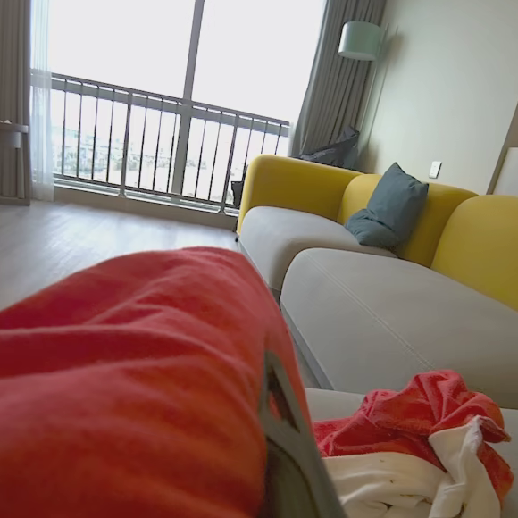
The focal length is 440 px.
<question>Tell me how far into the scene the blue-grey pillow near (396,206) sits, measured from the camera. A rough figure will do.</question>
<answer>1.9m</answer>
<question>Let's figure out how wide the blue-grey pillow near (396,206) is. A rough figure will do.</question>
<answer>0.3m</answer>
